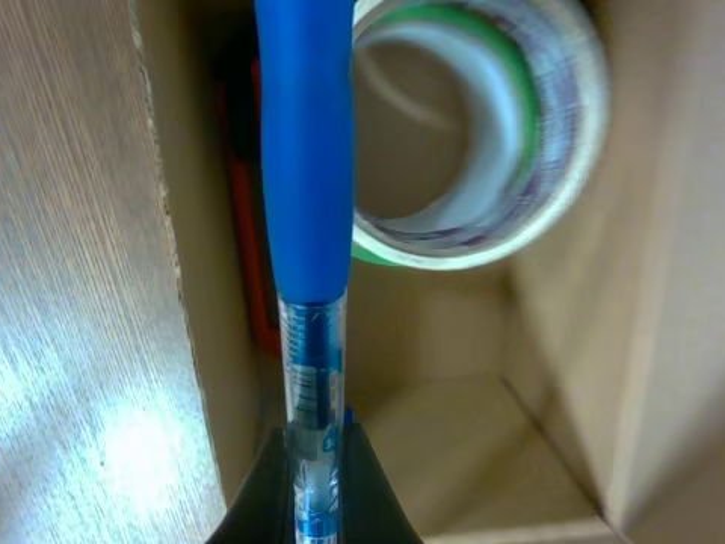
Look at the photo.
Between the surface at (456, 339) and the surface at (467, 449), the one more in the foreground is the surface at (467, 449).
The camera is separated from the surface at (123, 64) by 200 mm.
By my estimate, the surface at (550, 91) is 170 mm from the camera.
The surface at (92, 231) appears at a camera distance of 222 mm.
Measured from the camera, the farther of the surface at (422, 265) and the surface at (71, 475) is the surface at (71, 475).
Between the surface at (71, 475) and the surface at (456, 339), the distance is 230 mm.
